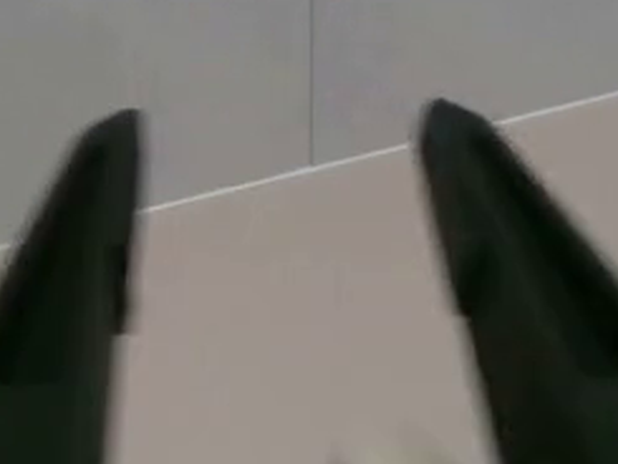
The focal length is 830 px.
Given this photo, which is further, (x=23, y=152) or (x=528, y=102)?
(x=528, y=102)

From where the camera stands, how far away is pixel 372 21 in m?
0.668

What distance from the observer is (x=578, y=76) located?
0.811 meters

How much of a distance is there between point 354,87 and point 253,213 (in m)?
0.137

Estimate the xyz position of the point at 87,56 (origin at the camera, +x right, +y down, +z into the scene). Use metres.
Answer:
(-0.157, -0.123, 0.565)

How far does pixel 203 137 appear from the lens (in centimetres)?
64.7

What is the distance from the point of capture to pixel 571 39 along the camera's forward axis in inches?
31.04

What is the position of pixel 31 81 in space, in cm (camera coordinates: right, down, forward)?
(-19.3, -10.4, 55.5)

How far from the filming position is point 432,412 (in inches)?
19.90

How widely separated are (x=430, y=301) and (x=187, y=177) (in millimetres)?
214

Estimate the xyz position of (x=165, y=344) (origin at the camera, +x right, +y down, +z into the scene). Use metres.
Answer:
(-0.096, 0.074, 0.543)

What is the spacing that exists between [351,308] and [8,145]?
0.268 m

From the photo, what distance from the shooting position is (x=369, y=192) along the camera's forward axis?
27.47 inches

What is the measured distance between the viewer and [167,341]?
54.6 centimetres

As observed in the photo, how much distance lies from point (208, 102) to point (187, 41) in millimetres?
54

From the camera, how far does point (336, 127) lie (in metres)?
0.708

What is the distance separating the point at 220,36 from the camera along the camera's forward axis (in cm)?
60.8

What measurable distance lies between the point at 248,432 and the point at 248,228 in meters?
0.206

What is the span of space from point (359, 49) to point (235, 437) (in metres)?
0.340

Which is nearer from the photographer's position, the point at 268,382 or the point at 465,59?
the point at 268,382
